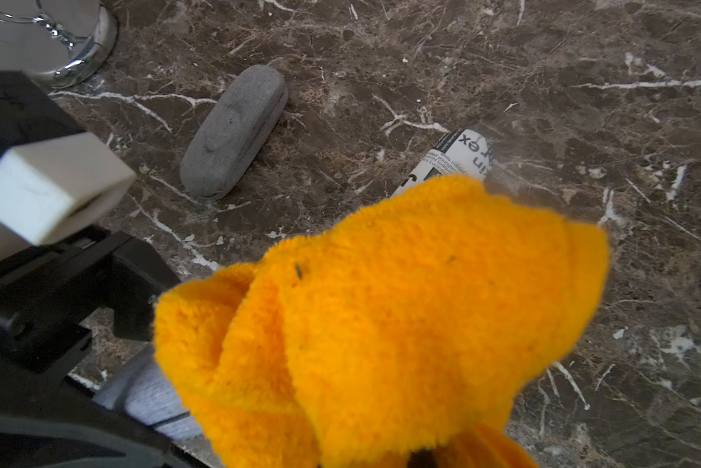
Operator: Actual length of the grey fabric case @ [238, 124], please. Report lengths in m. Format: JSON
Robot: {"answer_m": 0.160}
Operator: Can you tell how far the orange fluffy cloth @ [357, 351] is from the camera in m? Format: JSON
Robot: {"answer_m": 0.063}
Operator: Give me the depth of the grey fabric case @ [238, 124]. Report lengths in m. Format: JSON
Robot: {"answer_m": 0.316}
